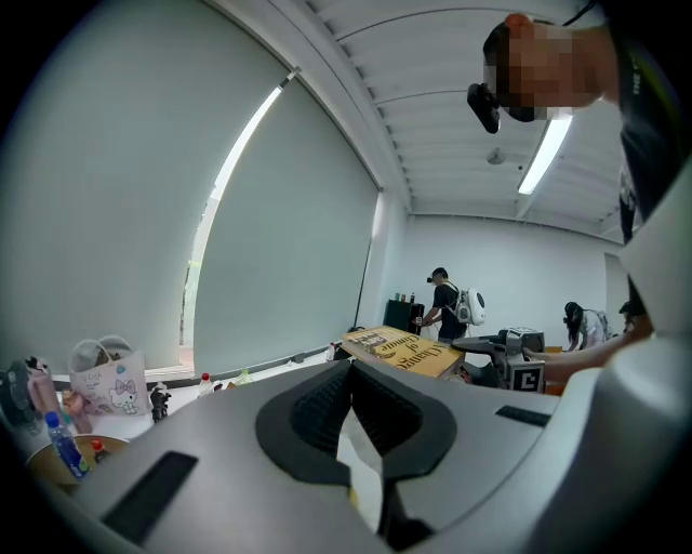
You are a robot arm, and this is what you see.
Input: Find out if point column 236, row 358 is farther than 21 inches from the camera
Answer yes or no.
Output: Yes.
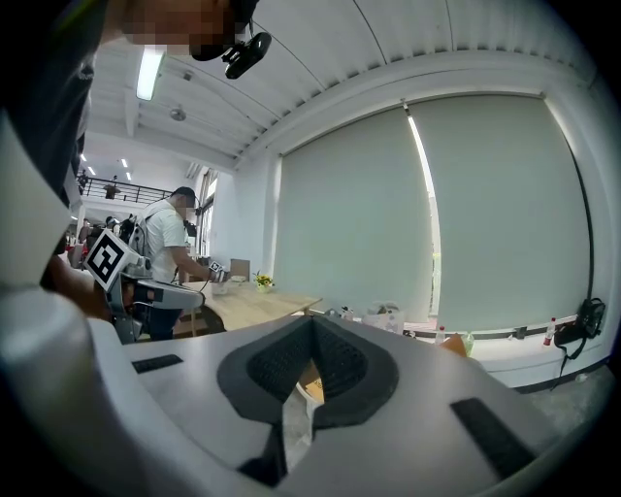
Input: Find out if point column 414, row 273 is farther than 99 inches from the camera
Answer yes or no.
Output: No.
